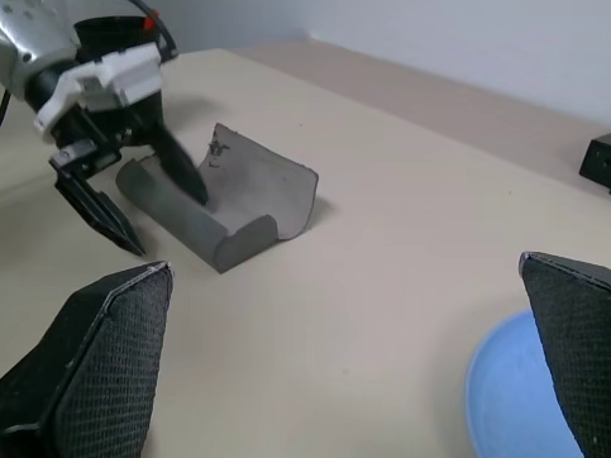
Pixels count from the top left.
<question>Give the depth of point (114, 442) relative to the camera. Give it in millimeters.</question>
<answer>It's 69 mm away.</answer>
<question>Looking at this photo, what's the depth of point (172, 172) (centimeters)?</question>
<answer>Maybe 39.8 cm.</answer>
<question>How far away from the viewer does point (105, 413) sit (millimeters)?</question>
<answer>67 mm or so.</answer>
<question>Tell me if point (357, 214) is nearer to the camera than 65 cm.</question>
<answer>Yes.</answer>
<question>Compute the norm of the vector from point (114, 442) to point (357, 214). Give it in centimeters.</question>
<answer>Around 36.3 cm.</answer>
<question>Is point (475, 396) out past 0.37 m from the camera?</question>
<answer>No.</answer>
